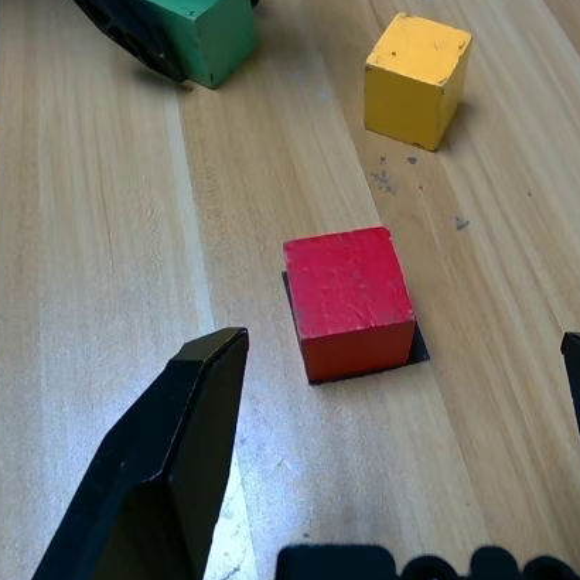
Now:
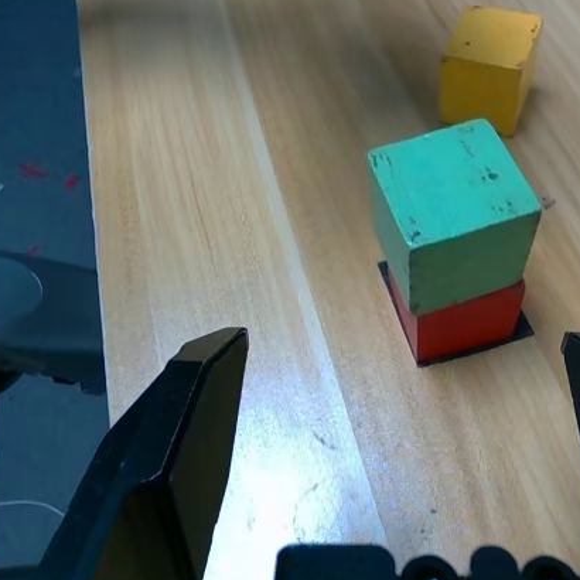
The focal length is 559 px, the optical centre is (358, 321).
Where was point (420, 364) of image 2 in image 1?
[312, 383]
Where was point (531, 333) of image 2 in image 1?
[426, 358]
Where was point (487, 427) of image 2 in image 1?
[370, 452]
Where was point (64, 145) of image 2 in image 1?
hidden
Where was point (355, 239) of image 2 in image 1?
[263, 246]
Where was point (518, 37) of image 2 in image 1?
[445, 52]
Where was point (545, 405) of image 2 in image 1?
[431, 433]
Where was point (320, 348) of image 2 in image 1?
hidden
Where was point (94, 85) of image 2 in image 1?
[5, 52]
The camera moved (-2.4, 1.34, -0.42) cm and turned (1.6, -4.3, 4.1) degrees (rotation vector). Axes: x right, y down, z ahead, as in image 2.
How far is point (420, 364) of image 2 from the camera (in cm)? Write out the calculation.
In image 1: (312, 383)
Lens distortion: small
Corrected for the turn = (312, 383) rotated by (-1.6, 4.3, -4.1) degrees = (359, 400)
Disparity in x = 359 − 420 = -61 px
Pixels from centre = 359 − 358 = 1 px
Depth = (focal length × move right − pixels from centre × move ahead) ÷ disparity = (559 × (-2.4) − 1 × (-0.42)) ÷ (-61) = (-1341.6 − (-0.42)) ÷ (-61) = -1341.18 ÷ (-61) = 22.0 cm
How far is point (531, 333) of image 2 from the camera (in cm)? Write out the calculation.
In image 1: (426, 358)
Lens distortion: small
Corrected for the turn = (426, 358) rotated by (-1.6, 4.3, -4.1) degrees = (472, 368)
Disparity in x = 472 − 531 = -59 px
Pixels from centre = 472 − 358 = 114 px
Depth = (focal length × move right − pixels from centre × move ahead) ÷ disparity = (559 × (-2.4) − 114 × (-0.42)) ÷ (-59) = (-1341.6 − (-47.88)) ÷ (-59) = -1293.72 ÷ (-59) = 21.9 cm
